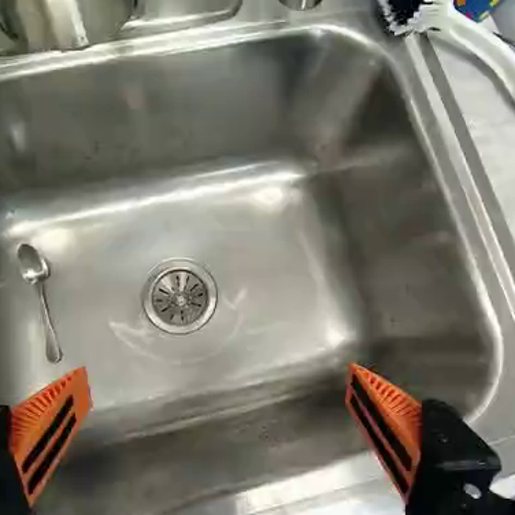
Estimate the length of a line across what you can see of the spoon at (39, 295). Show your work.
True size ≈ 17.5 cm
Opposite edges: (30, 245), (52, 362)
Size in pixels = √((52 − 30)² + (362 − 245)²) = 119 px
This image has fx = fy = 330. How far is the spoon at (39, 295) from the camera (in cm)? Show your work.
Distance from the camera = focal length × true size ÷ size in pixels = 330 × 17.5 ÷ 119 = 48.5 cm
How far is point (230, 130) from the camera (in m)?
0.45
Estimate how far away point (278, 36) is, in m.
0.34
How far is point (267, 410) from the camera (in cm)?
43.4
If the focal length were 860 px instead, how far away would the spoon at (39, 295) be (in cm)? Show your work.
Distance from the camera = focal length × true size ÷ size in pixels = 860 × 17.5 ÷ 119 = 126.5 cm
